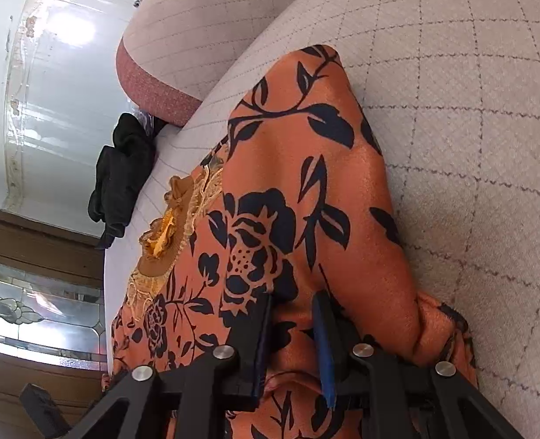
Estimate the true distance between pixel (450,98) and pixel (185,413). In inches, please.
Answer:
5.9 in.
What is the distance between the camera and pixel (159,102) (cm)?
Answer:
41.7 cm.
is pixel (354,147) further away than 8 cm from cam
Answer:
Yes.
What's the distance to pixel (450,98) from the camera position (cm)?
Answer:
9.1 cm.
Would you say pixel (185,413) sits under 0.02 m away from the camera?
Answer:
No.
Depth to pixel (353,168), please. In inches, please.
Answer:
4.0 in.
